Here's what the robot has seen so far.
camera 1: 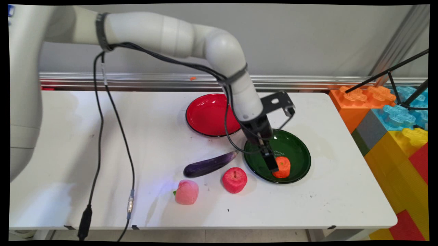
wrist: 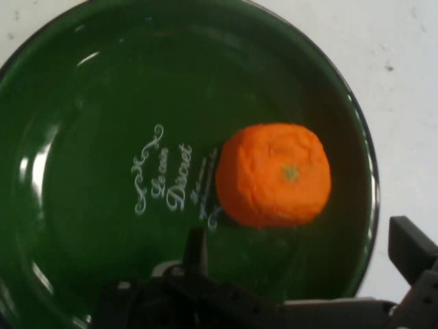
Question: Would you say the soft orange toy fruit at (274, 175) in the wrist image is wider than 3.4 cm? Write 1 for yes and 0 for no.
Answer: 1

